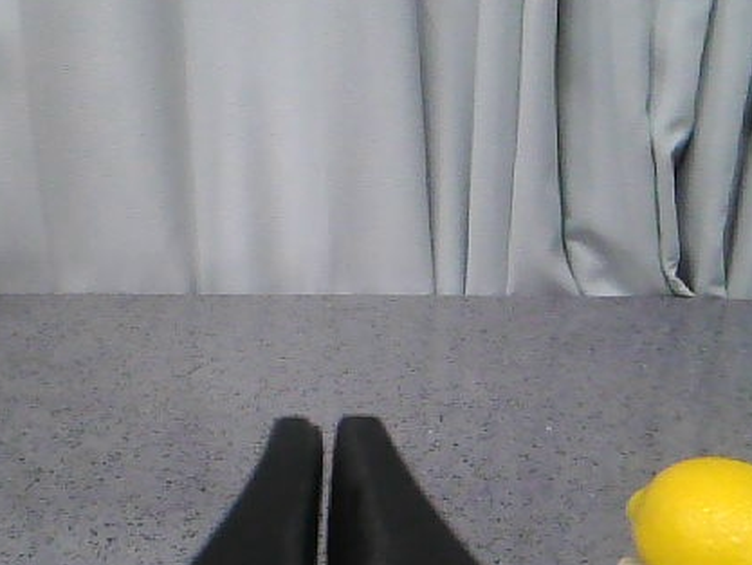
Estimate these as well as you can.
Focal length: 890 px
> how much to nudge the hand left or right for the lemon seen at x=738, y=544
Right 15.8 centimeters.
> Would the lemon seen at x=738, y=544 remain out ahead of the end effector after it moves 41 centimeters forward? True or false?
False.
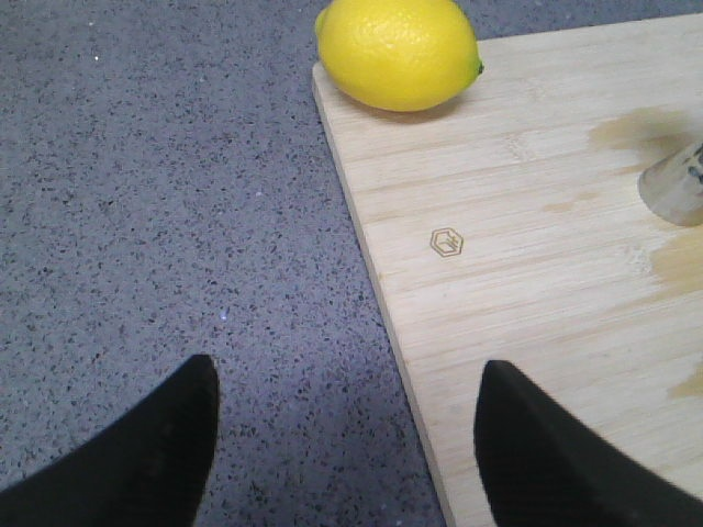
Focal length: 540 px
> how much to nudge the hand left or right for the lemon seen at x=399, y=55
Right 2.6 centimeters.
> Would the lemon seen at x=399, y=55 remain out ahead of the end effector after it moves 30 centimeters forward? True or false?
False.
